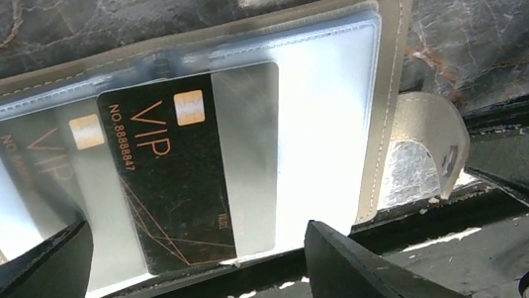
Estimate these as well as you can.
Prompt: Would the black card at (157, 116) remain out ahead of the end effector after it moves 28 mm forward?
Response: no

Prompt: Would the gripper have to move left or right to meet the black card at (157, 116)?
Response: left

